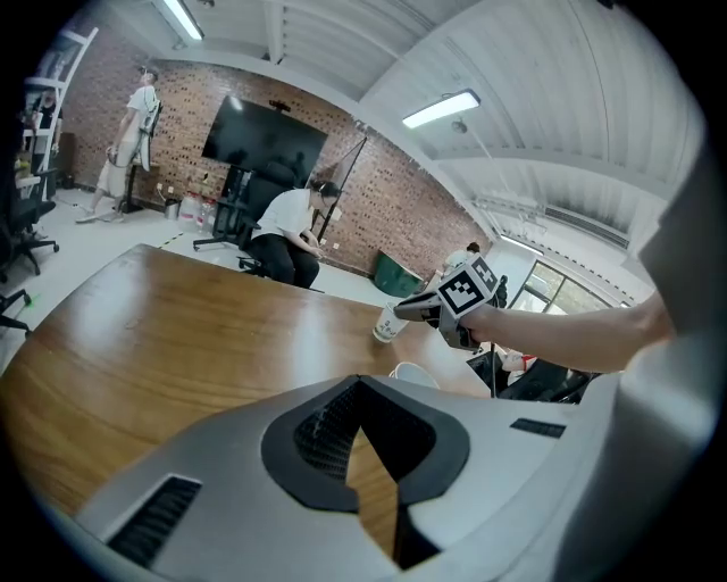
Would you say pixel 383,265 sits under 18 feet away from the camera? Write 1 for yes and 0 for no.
1
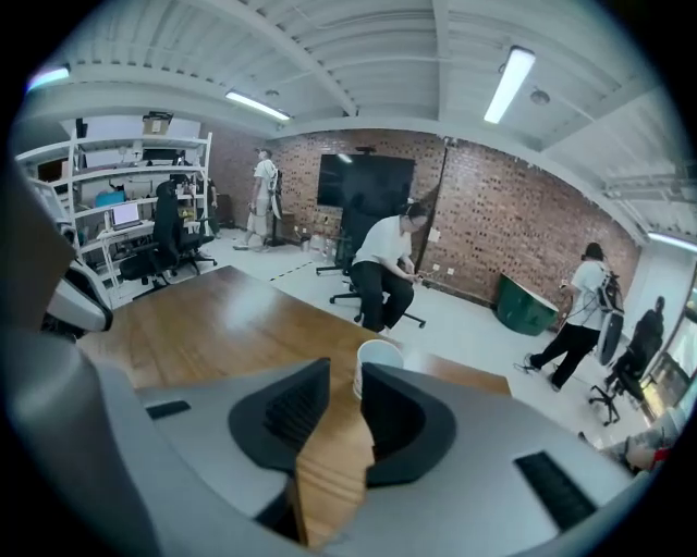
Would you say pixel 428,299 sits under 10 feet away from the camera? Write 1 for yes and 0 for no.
1
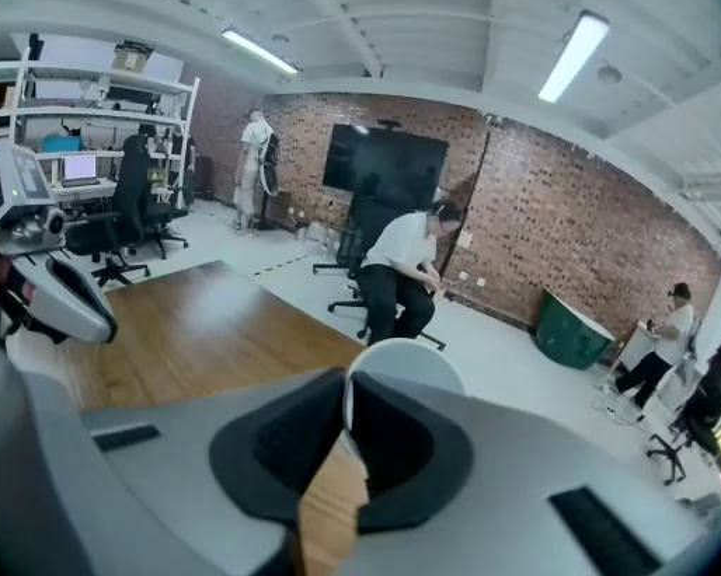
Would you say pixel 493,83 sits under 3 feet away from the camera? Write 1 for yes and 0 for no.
0
